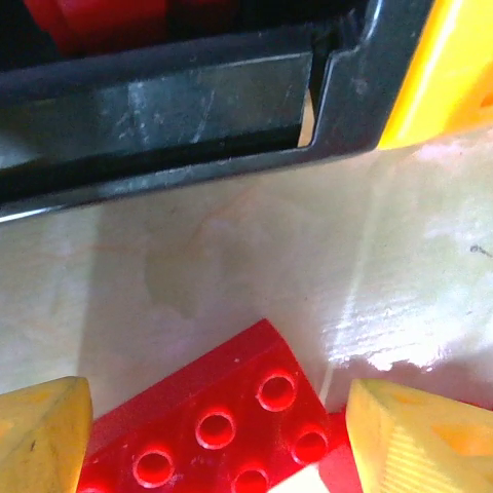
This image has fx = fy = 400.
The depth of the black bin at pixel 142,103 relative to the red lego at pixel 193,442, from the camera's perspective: closer.
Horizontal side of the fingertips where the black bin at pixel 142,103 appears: left
